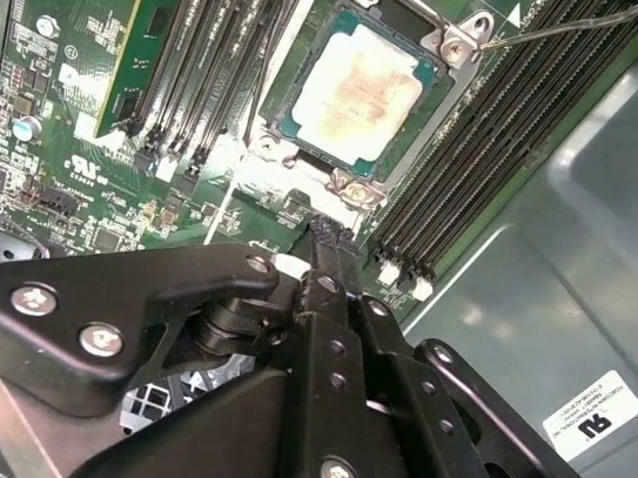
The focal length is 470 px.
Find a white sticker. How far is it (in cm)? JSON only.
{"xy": [606, 404], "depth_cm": 14.1}
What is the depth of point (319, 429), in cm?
6.9
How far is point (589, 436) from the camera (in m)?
0.142
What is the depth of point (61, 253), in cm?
24.4
